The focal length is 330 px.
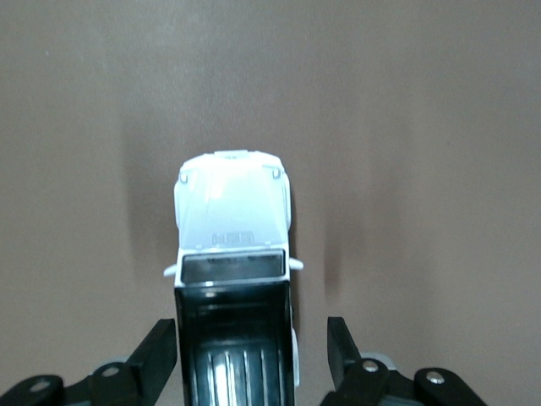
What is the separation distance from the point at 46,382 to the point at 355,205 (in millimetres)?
145

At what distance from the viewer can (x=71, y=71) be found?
0.519ft

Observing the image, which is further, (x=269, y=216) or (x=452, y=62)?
(x=452, y=62)

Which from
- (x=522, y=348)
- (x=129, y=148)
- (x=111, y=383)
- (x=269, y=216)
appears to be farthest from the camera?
(x=522, y=348)

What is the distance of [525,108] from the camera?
172 mm

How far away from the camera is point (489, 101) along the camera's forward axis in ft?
0.561

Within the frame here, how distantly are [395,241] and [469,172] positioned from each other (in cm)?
5.4

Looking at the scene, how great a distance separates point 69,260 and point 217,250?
0.087m

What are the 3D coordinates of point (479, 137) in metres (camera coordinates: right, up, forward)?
(0.110, 0.037, 0.172)

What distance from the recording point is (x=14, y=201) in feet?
0.531

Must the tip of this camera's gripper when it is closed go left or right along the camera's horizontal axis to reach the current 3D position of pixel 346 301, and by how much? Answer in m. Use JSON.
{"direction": "right", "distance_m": 0.050}

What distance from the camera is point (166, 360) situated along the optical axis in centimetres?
14.2

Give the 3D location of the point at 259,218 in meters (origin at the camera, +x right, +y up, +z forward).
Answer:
(-0.006, -0.005, 0.139)

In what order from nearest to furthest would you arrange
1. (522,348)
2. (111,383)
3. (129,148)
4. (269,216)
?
(111,383) → (269,216) → (129,148) → (522,348)

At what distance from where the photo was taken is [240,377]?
0.126 meters

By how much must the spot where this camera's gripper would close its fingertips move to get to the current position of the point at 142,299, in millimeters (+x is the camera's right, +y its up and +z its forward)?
(-58, 14, 5)

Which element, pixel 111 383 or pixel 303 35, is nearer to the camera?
pixel 111 383

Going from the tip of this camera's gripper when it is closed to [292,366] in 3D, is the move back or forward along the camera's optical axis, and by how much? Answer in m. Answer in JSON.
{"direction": "back", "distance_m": 0.034}

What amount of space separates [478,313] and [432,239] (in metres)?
0.051

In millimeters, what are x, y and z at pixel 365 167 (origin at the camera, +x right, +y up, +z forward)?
(48, 20, 170)

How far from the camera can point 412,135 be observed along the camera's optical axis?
0.170 m

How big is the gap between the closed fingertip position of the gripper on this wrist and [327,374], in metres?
0.052

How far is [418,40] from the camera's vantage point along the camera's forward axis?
16.6cm

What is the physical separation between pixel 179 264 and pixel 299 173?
75mm

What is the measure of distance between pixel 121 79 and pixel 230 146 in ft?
0.205

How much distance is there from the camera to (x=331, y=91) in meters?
0.166

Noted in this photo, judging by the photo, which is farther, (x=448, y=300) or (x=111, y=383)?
(x=448, y=300)
